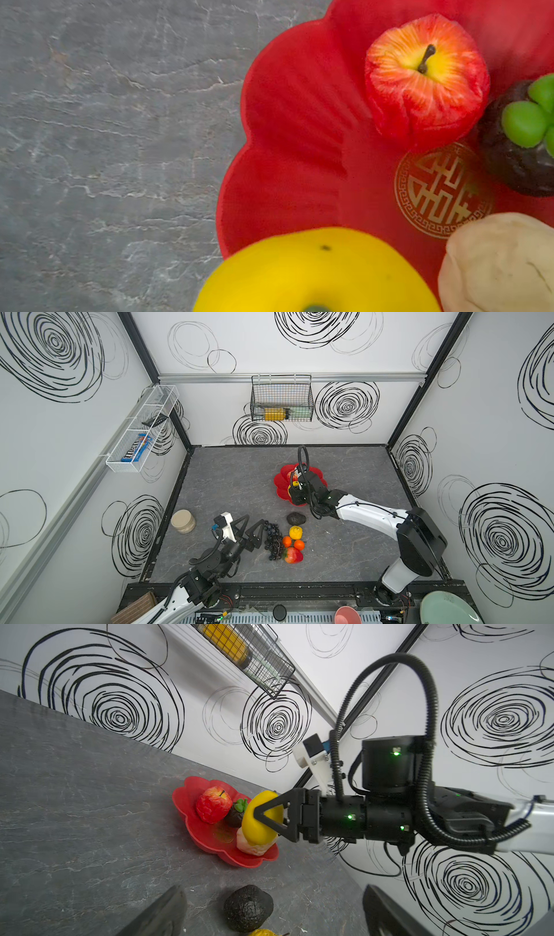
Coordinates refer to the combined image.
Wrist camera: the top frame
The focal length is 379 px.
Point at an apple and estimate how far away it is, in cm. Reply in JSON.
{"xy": [427, 81], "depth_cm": 19.4}
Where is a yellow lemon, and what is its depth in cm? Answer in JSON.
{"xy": [318, 293], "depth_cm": 6.9}
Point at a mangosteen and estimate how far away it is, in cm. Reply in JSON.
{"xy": [545, 141], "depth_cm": 18.7}
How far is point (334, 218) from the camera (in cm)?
23.7
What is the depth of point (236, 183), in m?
0.21
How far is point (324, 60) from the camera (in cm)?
24.5
